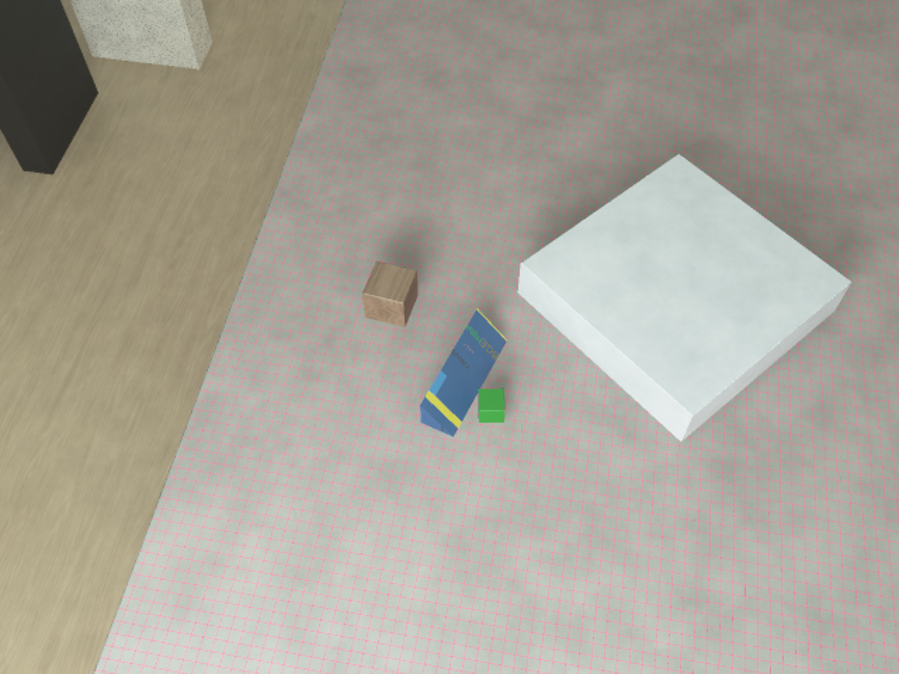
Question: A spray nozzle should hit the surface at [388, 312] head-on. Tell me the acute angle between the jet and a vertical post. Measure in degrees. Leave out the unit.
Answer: 90

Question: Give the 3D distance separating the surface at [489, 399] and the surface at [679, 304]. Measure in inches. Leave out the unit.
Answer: 9

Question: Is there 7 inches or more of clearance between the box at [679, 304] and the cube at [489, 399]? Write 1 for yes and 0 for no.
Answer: 0

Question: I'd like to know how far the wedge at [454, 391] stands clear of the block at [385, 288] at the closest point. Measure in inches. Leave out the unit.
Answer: 3

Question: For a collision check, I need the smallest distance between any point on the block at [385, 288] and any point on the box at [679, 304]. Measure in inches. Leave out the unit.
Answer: 5

